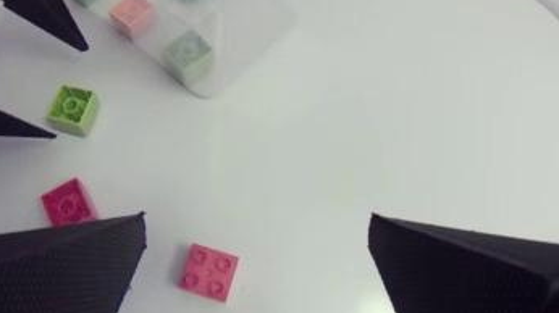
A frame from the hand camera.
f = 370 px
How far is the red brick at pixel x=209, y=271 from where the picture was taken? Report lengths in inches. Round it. It's 9 in away.
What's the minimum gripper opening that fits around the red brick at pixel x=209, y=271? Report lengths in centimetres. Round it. Best guess: 3 cm.
